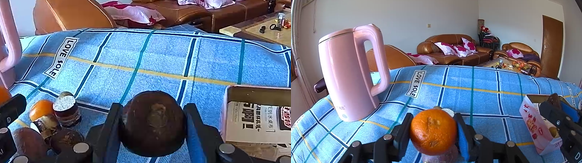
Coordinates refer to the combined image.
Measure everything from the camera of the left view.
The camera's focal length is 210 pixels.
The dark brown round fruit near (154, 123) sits 9.9 cm from the camera.
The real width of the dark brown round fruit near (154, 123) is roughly 3.2 cm.
